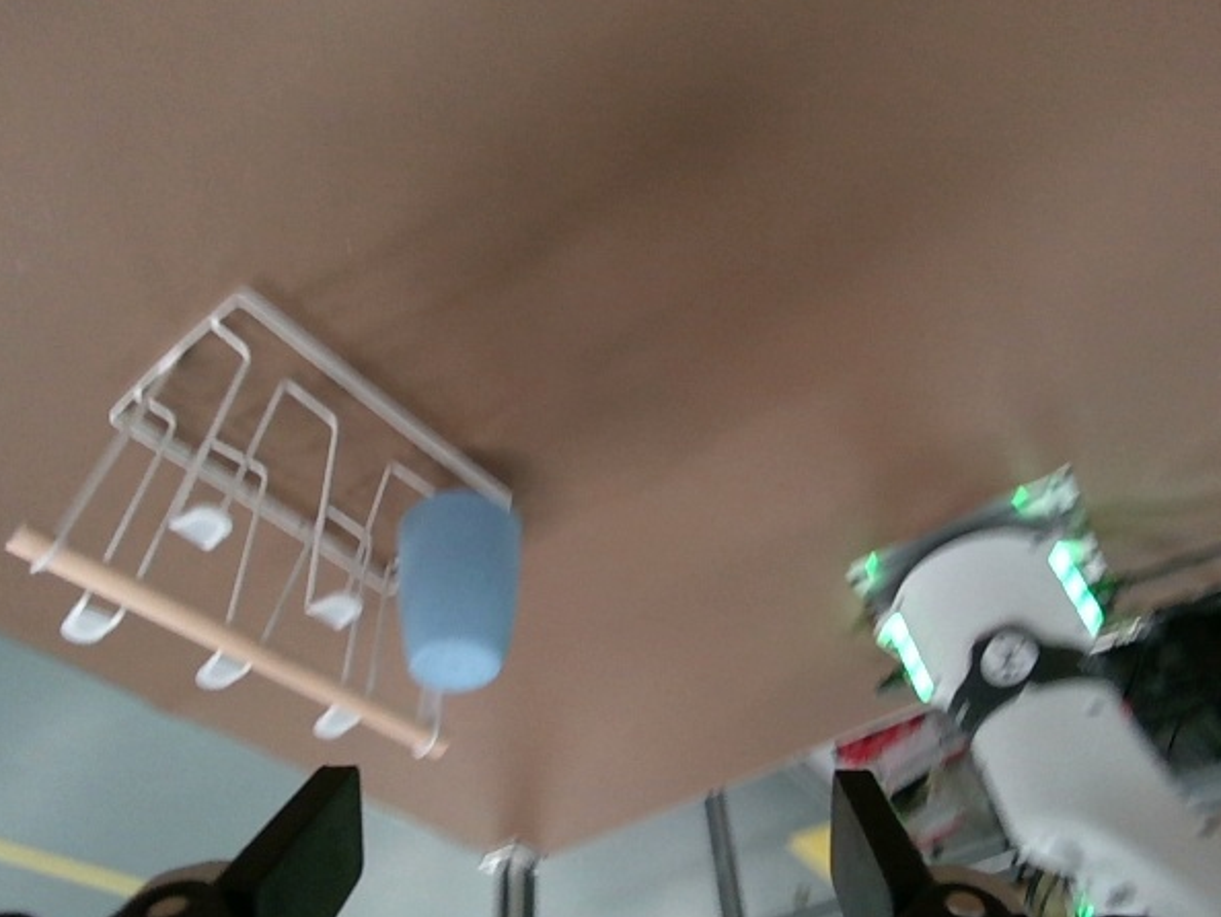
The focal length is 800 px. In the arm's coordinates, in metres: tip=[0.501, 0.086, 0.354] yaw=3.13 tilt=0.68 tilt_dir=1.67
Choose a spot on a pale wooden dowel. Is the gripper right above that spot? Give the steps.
Pale wooden dowel: pixel (31, 545)
Spot straight below the gripper: (566, 147)
Error right in the image ≈ -0.242 m
Error up in the image ≈ -0.092 m
Image right, in the arm's axes = (cos(yaw), sin(yaw)) = (cos(3.13), sin(3.13)) = (-1.000, 0.012)
Image up, in the arm's axes = (-sin(yaw), cos(yaw)) = (-0.012, -1.000)
Move = error right * image right + error up * image up = -0.242 * (-1.000, 0.012) + (-0.092) * (-0.012, -1.000) = (0.243, 0.089) m
New position = tip + move = (0.501, 0.086) + (0.243, 0.089) = (0.744, 0.175) m
Distance to move = sqrt(0.243^2 + 0.089^2) = 0.259 m
Lined up (within 0.02 m)? 0.259 >= 0.02, so no
